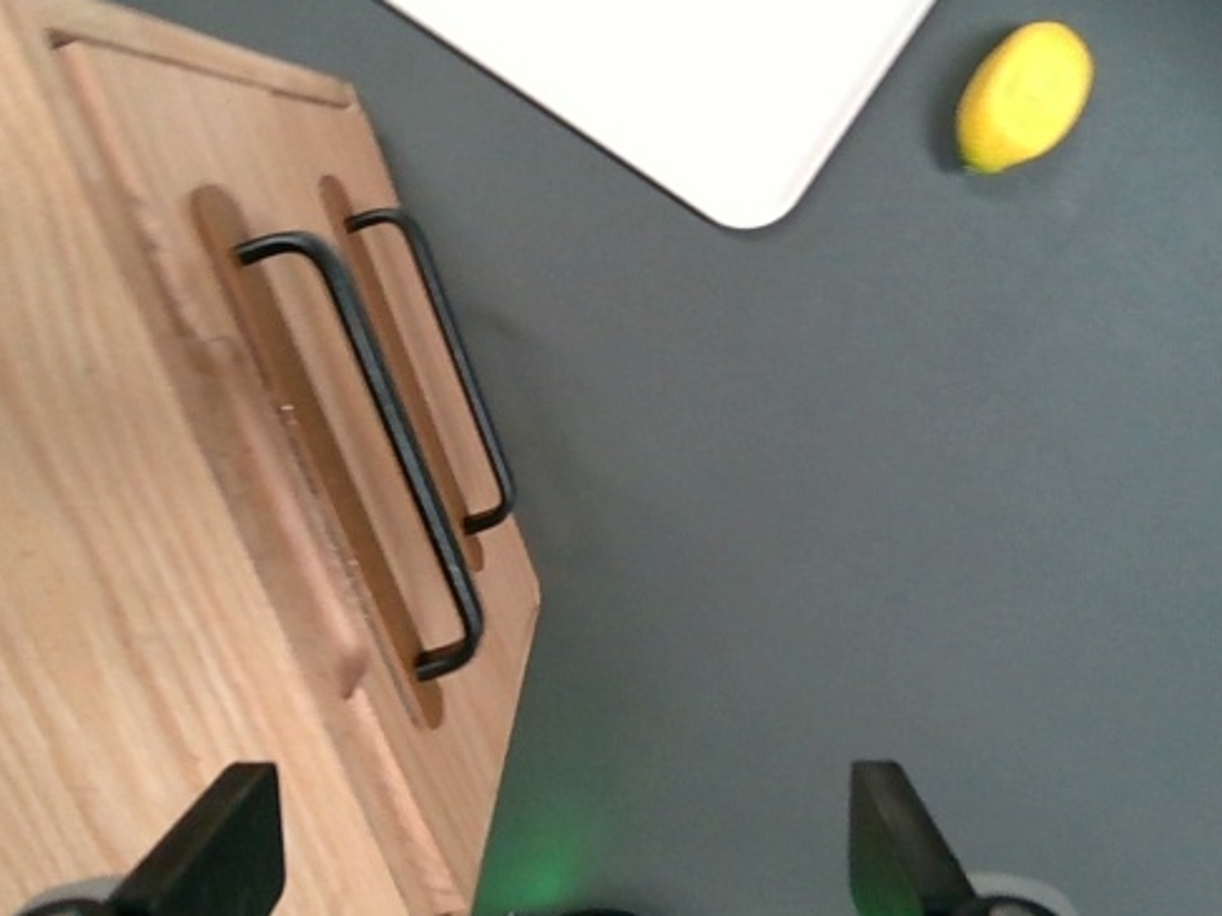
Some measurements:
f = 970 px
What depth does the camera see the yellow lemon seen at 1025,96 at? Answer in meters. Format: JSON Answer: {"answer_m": 0.519}
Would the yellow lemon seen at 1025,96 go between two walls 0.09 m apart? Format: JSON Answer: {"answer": true}
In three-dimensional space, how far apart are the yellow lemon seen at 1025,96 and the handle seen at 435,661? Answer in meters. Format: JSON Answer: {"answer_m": 0.425}
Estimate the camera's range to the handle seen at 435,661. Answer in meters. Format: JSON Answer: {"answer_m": 0.363}
